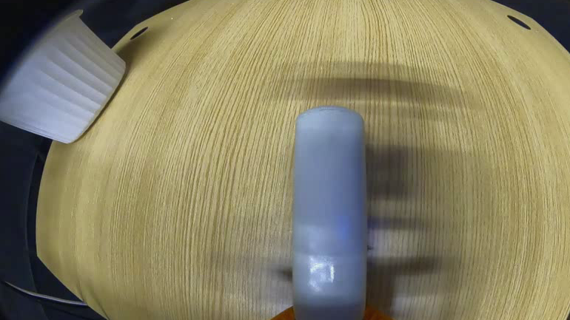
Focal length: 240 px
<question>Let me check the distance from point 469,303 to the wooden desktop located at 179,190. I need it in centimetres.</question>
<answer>24.0</answer>
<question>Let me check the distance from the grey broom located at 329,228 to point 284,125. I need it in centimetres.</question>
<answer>10.5</answer>
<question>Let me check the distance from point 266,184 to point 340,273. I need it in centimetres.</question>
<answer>9.0</answer>
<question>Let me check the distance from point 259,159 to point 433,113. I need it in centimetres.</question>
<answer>13.4</answer>
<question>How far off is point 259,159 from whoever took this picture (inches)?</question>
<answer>6.7</answer>
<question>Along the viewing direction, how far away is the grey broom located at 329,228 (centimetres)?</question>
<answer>9.1</answer>
